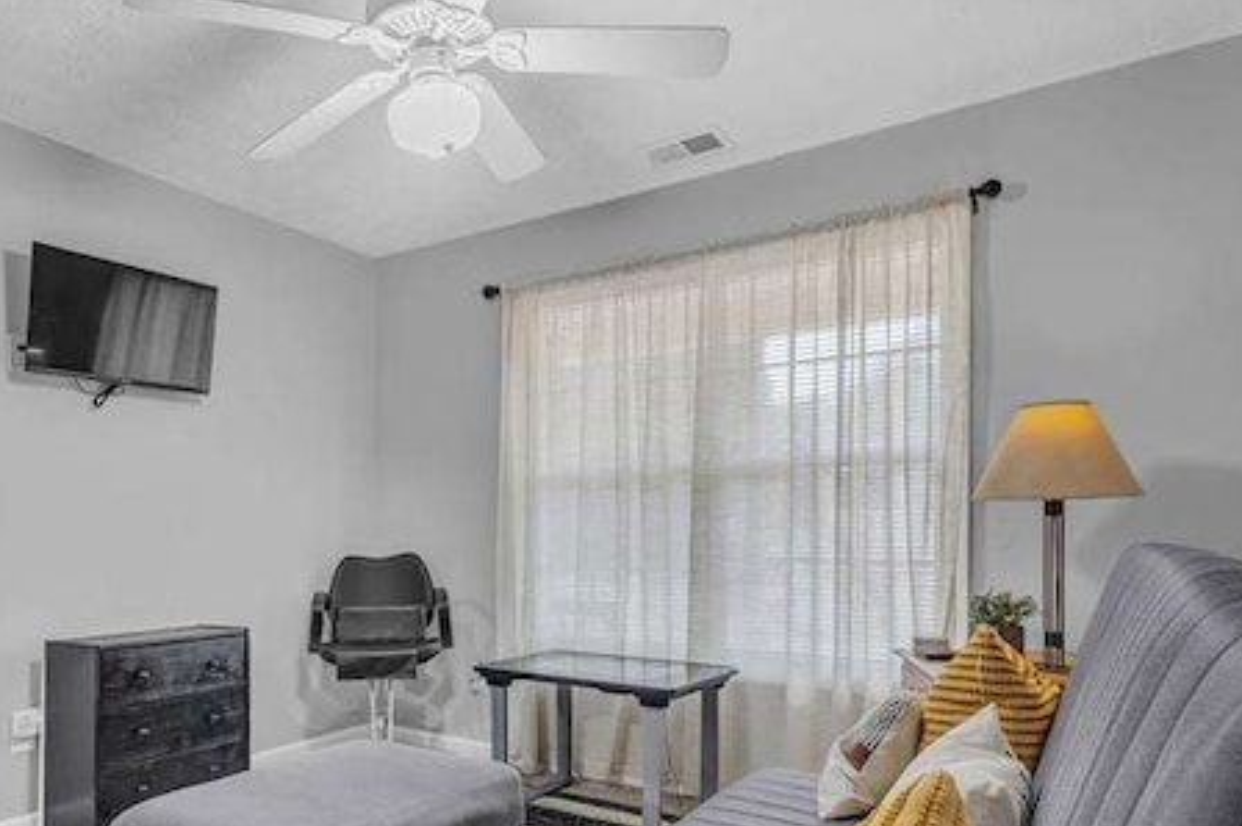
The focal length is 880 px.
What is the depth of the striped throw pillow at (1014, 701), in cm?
181.9
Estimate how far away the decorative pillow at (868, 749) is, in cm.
195.2
